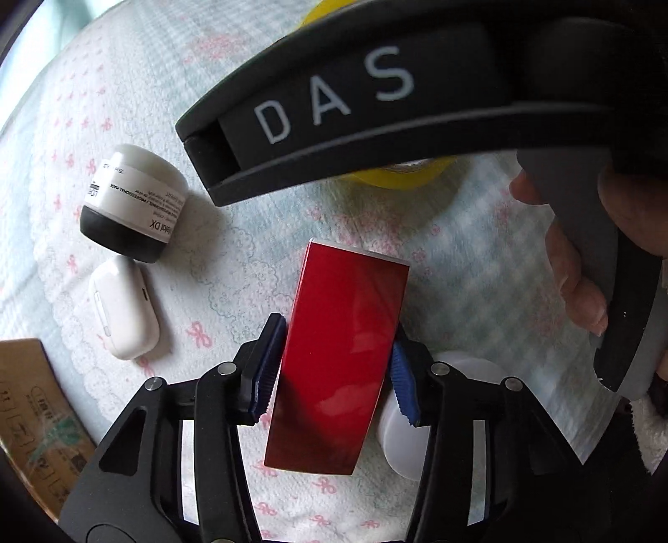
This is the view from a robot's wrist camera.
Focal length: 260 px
Comparing the black lid @ (124, 235) with the point at (445, 258), the nearer to the camera is the black lid @ (124, 235).
The scene depth at the white round lid @ (407, 435) is 8.2 cm.
Measured point to point, the black lid @ (124, 235) and the roll @ (397, 178) are 11.8 cm apart.
Depth-wise, of the point at (213, 450) and the white earbud case @ (123, 309), the nearer is the point at (213, 450).
The roll @ (397, 178) lies at roughly 9.7 cm from the camera.
The distance from the white round lid @ (407, 435) to the glossy red box @ (340, 359) is 4.4 cm.
